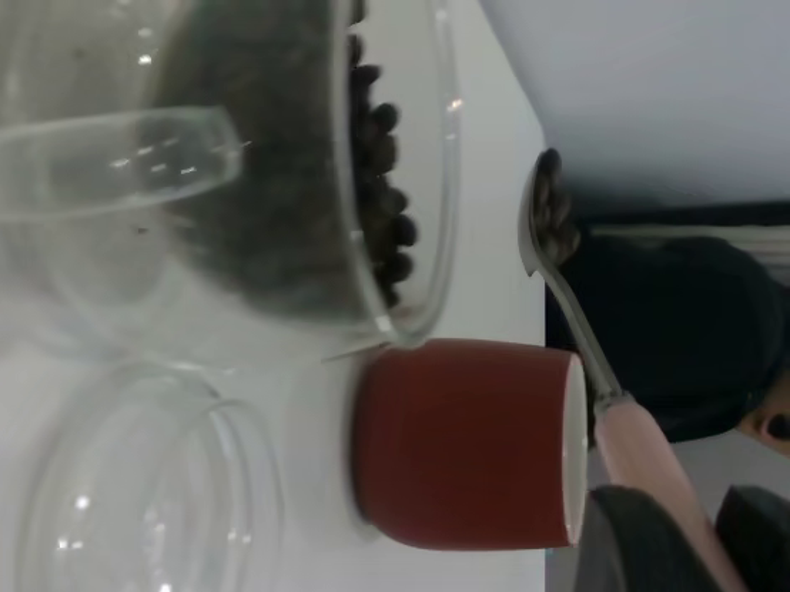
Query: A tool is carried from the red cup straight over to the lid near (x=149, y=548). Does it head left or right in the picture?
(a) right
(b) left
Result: b
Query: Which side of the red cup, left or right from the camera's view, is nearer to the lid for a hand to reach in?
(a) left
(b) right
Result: a
